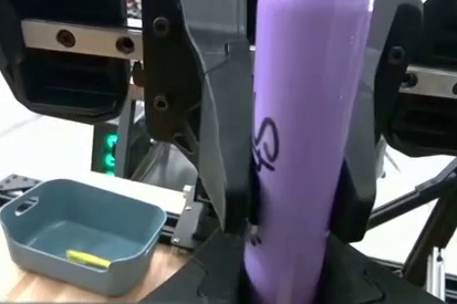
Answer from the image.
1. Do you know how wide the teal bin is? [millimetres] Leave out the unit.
224
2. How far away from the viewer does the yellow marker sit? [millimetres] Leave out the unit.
535
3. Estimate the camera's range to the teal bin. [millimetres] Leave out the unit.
614
